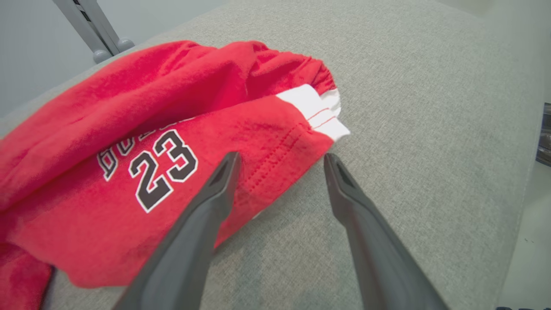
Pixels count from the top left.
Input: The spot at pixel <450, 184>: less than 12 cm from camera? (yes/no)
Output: no
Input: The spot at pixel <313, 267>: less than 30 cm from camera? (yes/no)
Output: yes
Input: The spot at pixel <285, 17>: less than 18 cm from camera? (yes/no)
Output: no
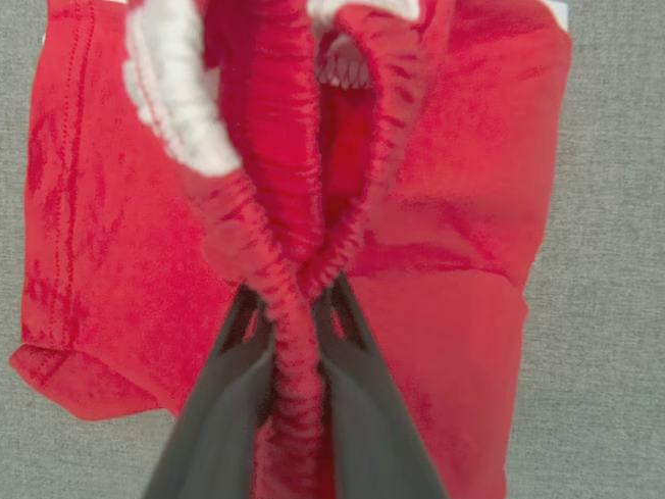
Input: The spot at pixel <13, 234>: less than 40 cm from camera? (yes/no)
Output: yes
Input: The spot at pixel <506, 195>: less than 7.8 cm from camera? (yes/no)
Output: no
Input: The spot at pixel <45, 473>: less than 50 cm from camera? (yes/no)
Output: yes
